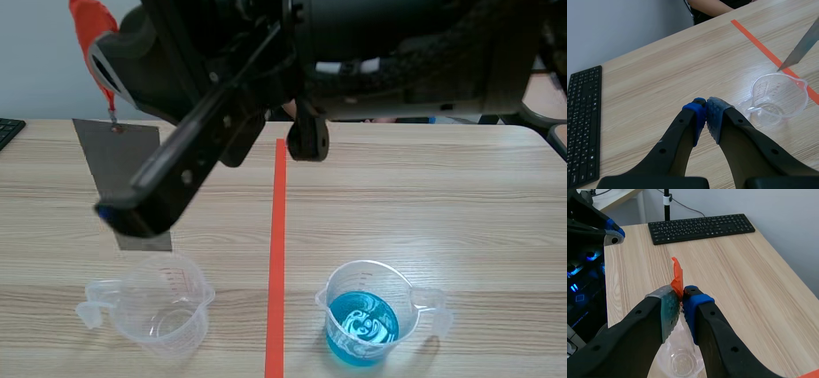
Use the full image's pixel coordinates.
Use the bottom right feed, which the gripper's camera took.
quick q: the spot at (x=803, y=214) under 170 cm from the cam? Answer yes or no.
yes
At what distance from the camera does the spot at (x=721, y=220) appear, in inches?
29.2 in
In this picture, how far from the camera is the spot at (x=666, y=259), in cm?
59.9 cm
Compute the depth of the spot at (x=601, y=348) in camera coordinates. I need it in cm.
6.4 cm
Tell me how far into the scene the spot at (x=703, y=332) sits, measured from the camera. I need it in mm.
90 mm
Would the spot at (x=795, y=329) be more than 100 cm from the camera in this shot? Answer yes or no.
no
